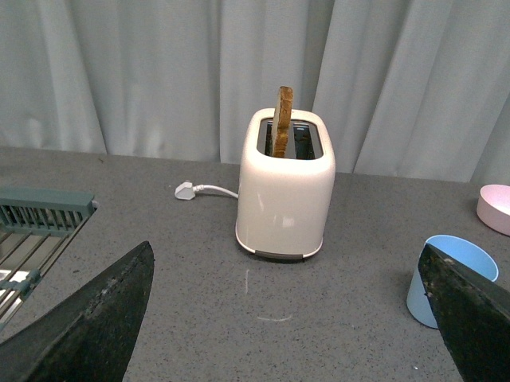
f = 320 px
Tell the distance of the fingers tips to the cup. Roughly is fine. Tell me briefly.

Estimated at 40 centimetres.

